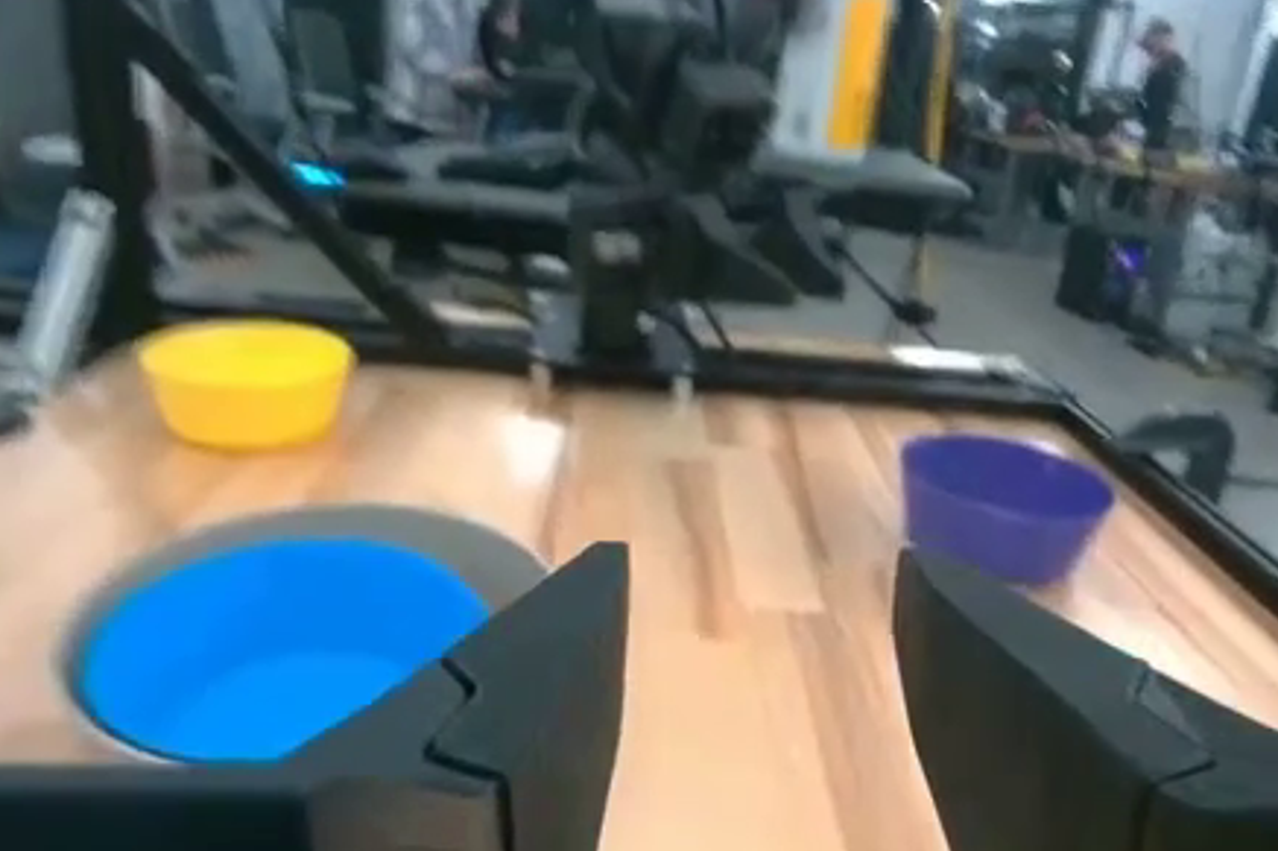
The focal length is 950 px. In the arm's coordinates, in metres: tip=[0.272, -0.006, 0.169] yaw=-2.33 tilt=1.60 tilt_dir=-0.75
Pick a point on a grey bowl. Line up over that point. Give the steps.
Grey bowl: at (451, 557)
Going straight down, the gripper lands: below the image
Error right in the image ≈ -0.093 m
Error up in the image ≈ 0.246 m
Image right, in the arm's axes = (cos(yaw), sin(yaw)) = (cos(-2.33), sin(-2.33)) = (-0.688, -0.725)
Image up, in the arm's axes = (-sin(yaw), cos(yaw)) = (0.725, -0.688)
Move = error right × image right + error up × image up = -0.093 × (-0.688, -0.725) + 0.246 × (0.725, -0.688) = (0.242, -0.102) m
Goal = tip + move = (0.272, -0.006) + (0.242, -0.102) = (0.514, -0.108) m
Length of the move = √(0.242² + (-0.102)²) = 0.263 m
Lined up already (within 0.02 m)? 0.263 ≥ 0.02, so no
